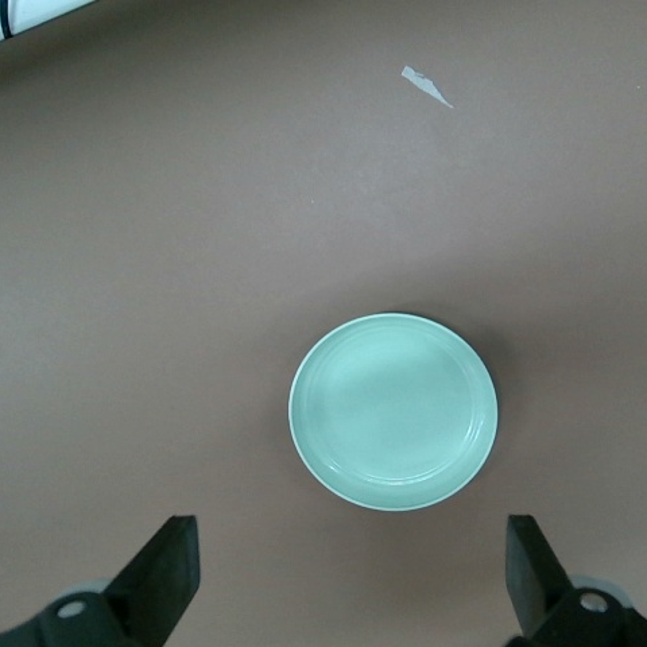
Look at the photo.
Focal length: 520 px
From the image, the width of the green plate is estimated at 7.7 inches.
